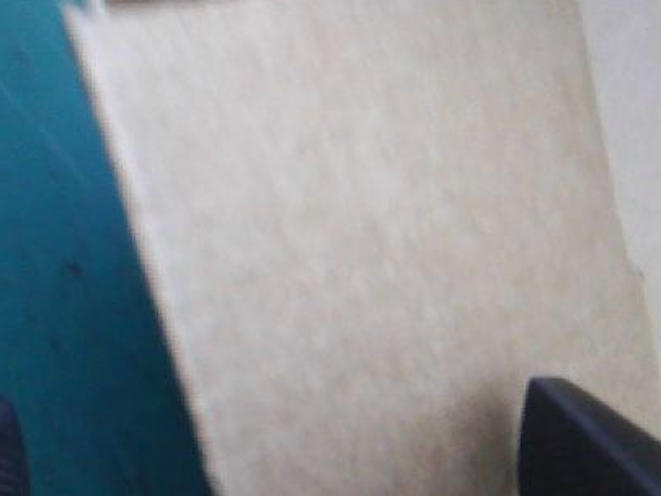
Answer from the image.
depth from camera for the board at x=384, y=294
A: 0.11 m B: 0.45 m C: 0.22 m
A

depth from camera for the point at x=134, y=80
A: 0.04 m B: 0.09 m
B

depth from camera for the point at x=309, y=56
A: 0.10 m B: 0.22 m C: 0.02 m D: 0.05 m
A

